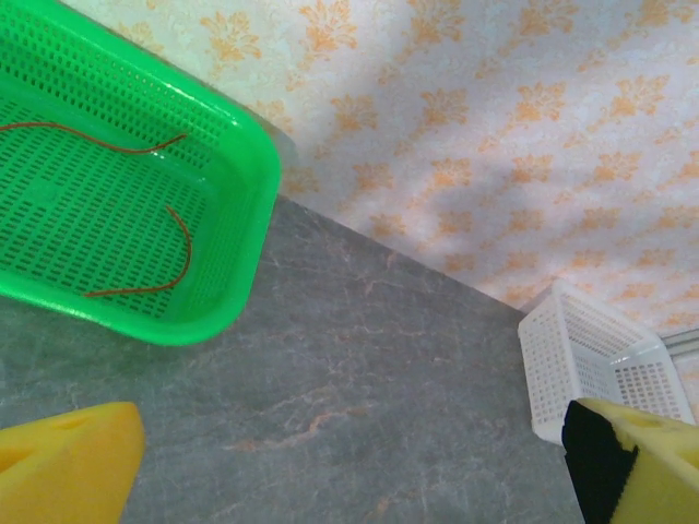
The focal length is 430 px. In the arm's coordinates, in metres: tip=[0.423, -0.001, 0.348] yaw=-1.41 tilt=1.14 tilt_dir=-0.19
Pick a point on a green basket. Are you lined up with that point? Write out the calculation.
Green basket: pixel (89, 226)
Spot straight below the gripper: (92, 503)
Error right in the image ~ -0.071 m
Error up in the image ~ 0.226 m
Image right, in the arm's axes = (cos(yaw), sin(yaw)) = (cos(-1.41), sin(-1.41)) = (0.160, -0.987)
Image up, in the arm's axes = (-sin(yaw), cos(yaw)) = (0.987, 0.160)
Move = error right * image right + error up * image up = -0.071 * (0.160, -0.987) + 0.226 * (0.987, 0.160) = (0.212, 0.106) m
New position = tip + move = (0.423, -0.001) + (0.212, 0.106) = (0.635, 0.105) m
Distance to move = sqrt(0.212**2 + 0.106**2) = 0.237 m
Lined up (within 0.02 m)? 0.237 >= 0.02, so no
